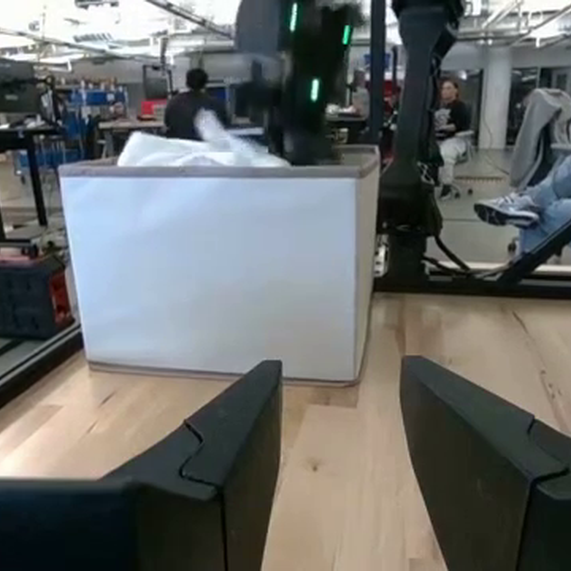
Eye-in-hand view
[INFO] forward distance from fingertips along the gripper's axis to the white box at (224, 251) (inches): 14
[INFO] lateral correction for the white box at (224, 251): left
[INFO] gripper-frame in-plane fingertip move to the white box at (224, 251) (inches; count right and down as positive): -3, 3
